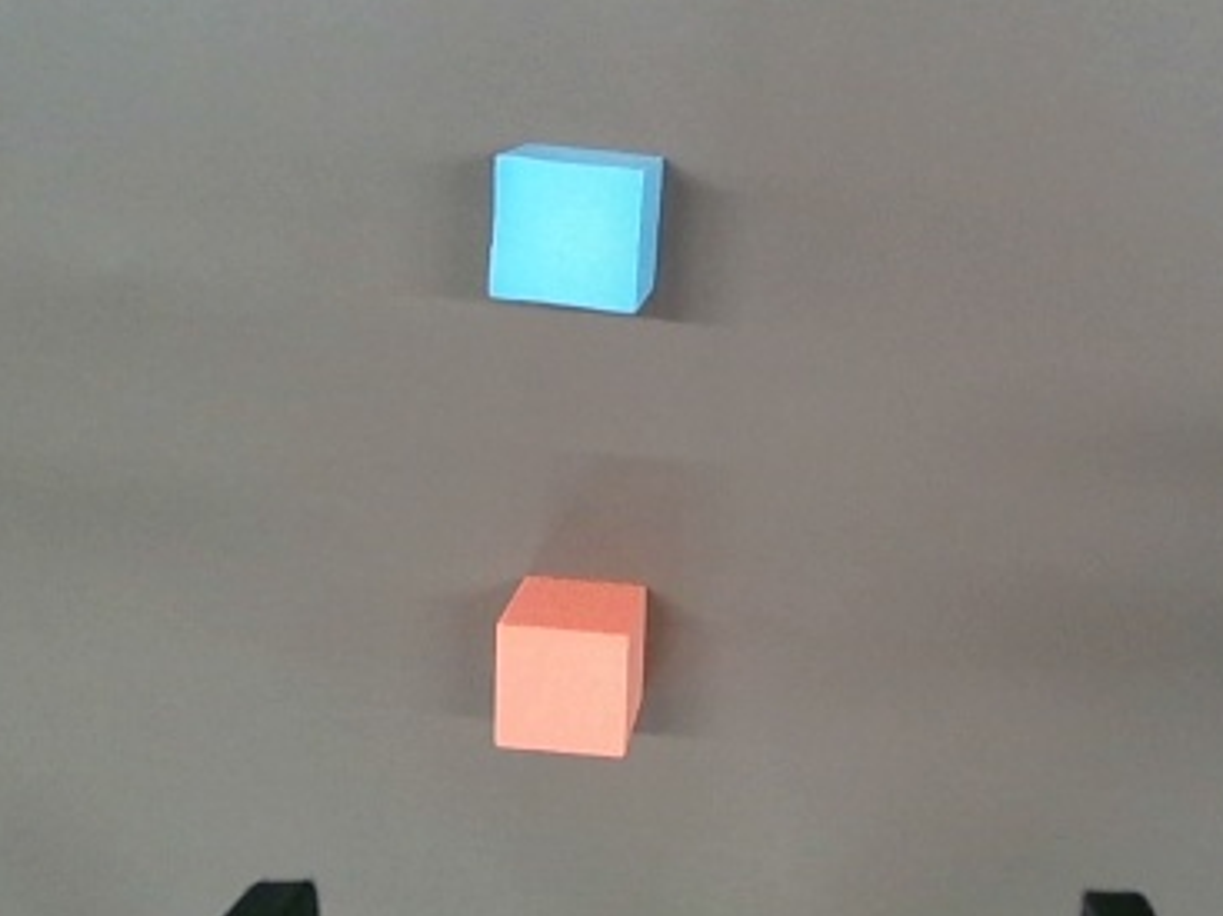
(1) Is the orange block at (x=564, y=664) too wide to fit between gripper fingers that open to 10 cm? Reply YES or NO.
Solution: NO
(2) If the orange block at (x=564, y=664) had to go to where the blue block at (x=581, y=228) is, what would the move be in the camera's left/right, up/down and forward/back directions? In cm, please.
Solution: right: 1.8; up: 18.7; back: 6.0
